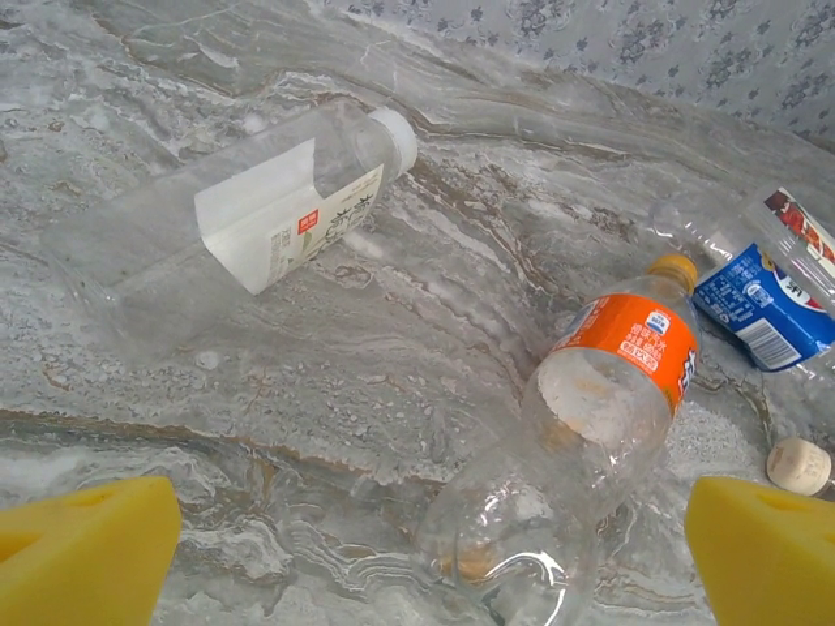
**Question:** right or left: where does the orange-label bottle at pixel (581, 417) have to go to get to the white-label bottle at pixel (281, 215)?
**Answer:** Left.

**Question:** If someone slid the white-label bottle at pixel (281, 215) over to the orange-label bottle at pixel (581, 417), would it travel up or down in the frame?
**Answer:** Down.

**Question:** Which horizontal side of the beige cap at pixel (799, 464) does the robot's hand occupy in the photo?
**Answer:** Left.

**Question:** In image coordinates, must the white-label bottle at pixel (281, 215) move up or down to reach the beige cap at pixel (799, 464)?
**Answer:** Down.

